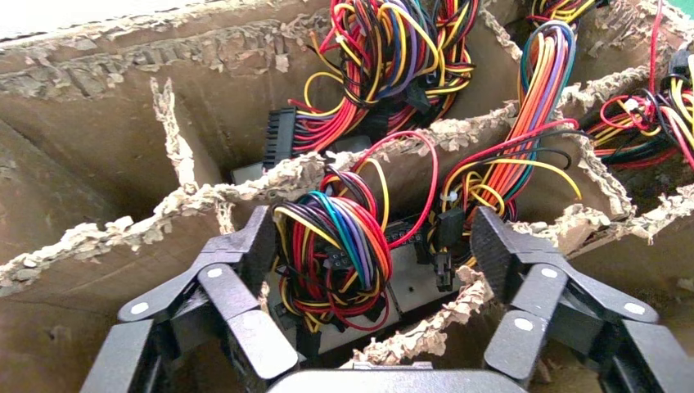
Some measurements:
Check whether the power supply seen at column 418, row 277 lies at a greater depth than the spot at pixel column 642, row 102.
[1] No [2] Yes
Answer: 2
